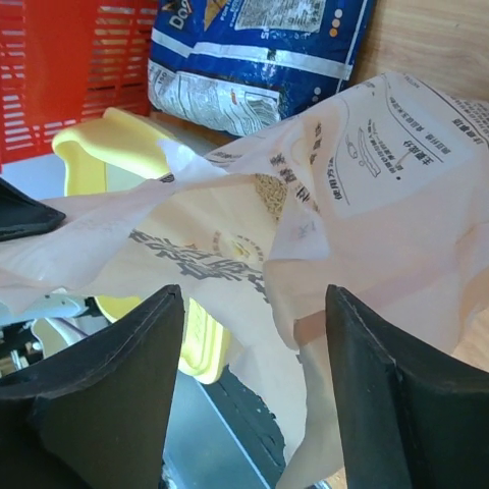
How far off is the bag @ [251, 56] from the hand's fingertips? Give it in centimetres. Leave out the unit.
28.0
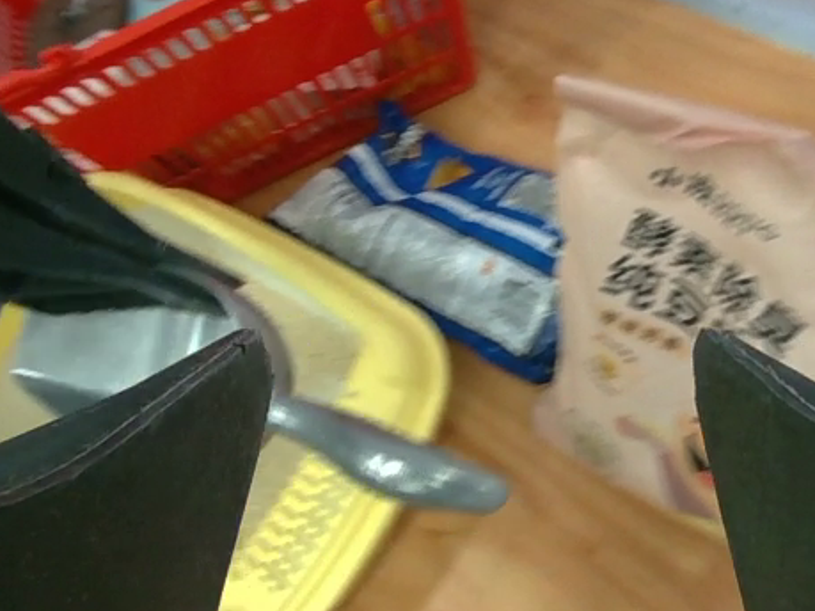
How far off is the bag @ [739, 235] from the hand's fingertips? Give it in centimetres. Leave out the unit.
24.3
